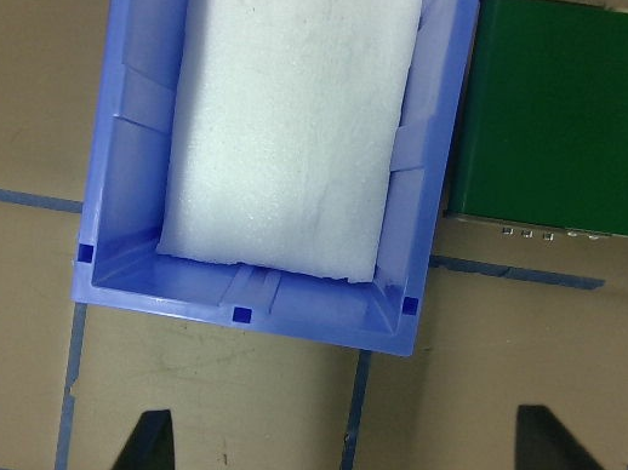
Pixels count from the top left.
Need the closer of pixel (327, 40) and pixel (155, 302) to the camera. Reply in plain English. The closer one is pixel (155, 302).
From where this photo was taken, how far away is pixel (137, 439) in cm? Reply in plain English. Roughly 12.9 cm from the viewpoint.
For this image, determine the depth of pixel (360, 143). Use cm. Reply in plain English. Close to 42.1 cm.
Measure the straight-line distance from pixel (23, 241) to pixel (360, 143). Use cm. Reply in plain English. It's about 28.6 cm.
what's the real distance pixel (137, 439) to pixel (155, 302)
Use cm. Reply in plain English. The distance is about 20.1 cm.
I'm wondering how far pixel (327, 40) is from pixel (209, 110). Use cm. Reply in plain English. It comes to 10.2 cm.
